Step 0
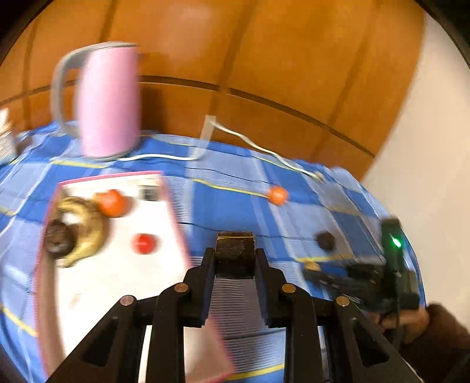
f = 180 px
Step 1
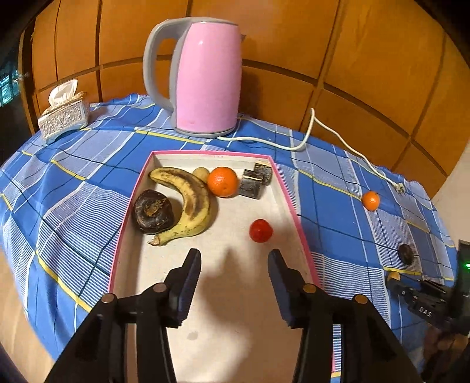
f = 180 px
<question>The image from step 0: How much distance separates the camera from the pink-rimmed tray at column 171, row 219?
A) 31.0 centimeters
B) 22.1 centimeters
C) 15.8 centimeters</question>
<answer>B</answer>
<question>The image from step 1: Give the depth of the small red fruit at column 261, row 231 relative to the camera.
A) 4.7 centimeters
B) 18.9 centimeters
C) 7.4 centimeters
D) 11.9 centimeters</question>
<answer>B</answer>
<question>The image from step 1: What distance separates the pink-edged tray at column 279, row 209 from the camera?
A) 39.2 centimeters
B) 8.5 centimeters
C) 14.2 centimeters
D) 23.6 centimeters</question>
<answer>D</answer>
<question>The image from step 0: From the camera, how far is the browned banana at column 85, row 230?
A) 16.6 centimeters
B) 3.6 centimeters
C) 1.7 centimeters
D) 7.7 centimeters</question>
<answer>A</answer>
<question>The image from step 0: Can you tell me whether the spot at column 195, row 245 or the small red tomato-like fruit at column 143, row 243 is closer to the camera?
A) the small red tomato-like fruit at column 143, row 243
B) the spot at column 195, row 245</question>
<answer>A</answer>
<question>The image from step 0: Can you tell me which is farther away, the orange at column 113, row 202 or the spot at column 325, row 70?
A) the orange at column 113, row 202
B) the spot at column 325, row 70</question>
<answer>B</answer>
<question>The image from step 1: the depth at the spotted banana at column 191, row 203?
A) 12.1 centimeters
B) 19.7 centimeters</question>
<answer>B</answer>
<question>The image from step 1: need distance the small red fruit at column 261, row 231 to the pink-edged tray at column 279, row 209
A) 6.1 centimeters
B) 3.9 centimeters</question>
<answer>A</answer>
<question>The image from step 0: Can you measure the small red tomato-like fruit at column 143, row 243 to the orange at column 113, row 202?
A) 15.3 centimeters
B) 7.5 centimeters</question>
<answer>B</answer>
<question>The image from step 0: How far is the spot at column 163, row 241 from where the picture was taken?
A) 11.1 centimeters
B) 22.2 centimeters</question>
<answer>B</answer>
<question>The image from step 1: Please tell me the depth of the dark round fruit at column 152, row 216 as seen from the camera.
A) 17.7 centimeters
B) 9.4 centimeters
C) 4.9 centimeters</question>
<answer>A</answer>
